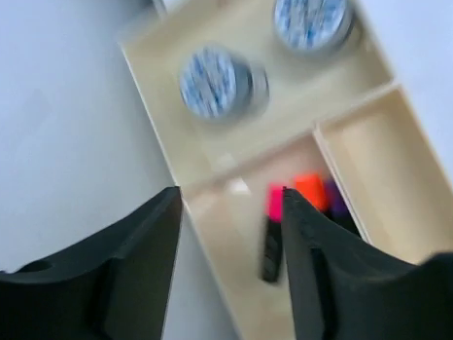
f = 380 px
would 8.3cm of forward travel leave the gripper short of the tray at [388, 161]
yes
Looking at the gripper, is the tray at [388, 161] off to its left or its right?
right
